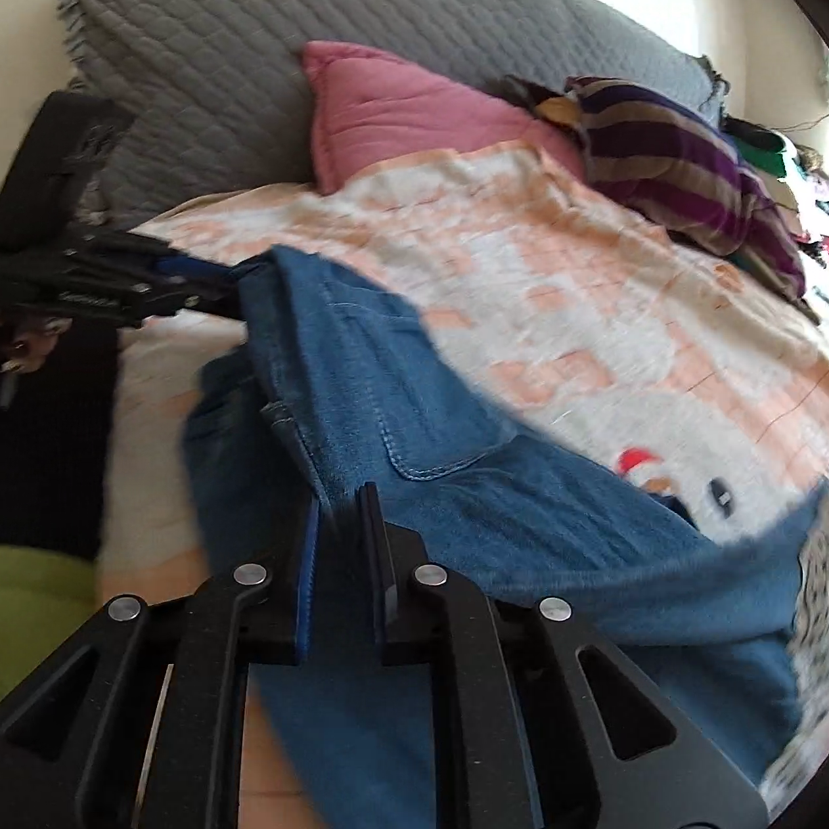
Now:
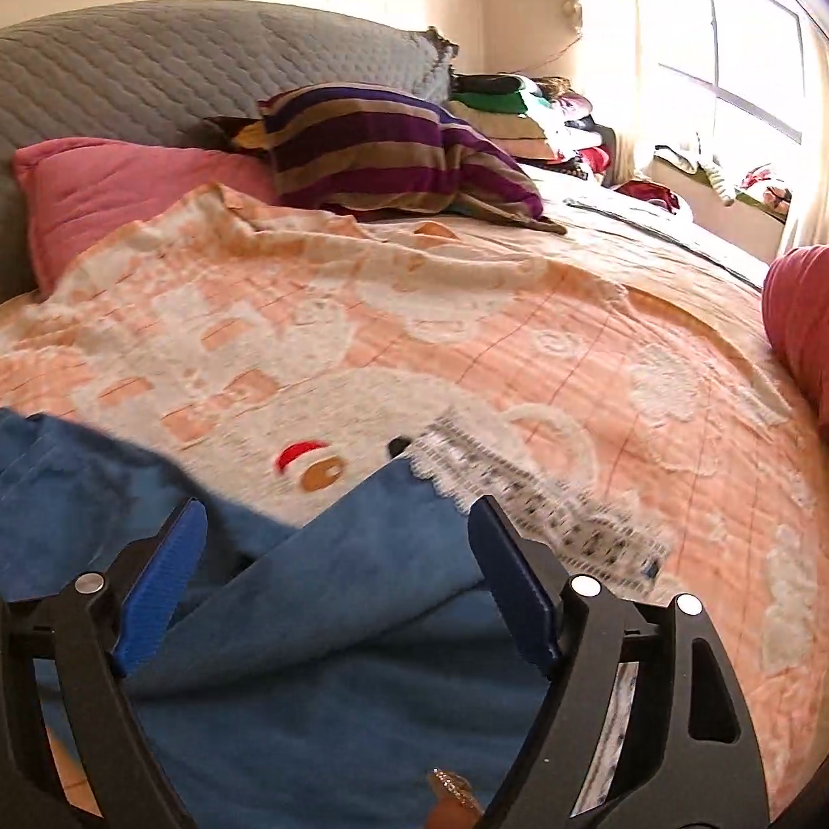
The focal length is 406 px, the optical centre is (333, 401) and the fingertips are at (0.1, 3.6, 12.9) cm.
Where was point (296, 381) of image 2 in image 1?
[628, 381]
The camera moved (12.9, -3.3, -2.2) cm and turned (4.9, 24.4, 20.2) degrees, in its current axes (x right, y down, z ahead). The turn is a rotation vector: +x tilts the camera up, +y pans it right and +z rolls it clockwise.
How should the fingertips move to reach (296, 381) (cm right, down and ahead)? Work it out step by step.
Same point in image 1: (628, 381)
Lens distortion: too large to triangulate
Depth ≈ 36.4 cm
Right of the camera = (x - centre x) * depth / focal length = (296 - 333) * 36.4 / 406 = -3.3 cm
Down from the camera = (y - centre y) * depth / focal length = (381 - 401) * 36.4 / 406 = -1.8 cm
From the fingertips = (right, down, depth) - fingertips = (-3.3, -1.8, 36.4) - (0.1, 3.6, 12.9) = (-3.4, -5.4, 23.5) cm
Between the fingers? no
